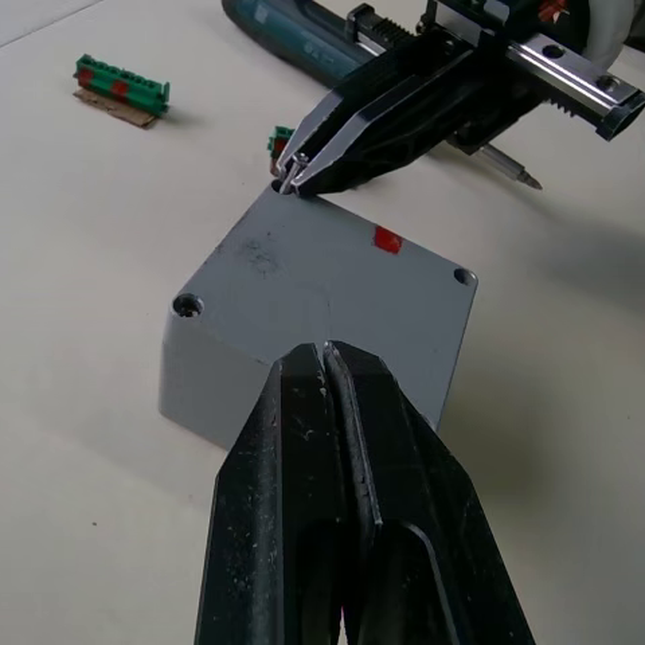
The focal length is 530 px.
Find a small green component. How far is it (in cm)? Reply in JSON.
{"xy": [100, 77], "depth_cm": 26.7}
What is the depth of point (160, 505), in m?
0.164
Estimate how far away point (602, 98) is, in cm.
14.8
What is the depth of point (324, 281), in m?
0.149
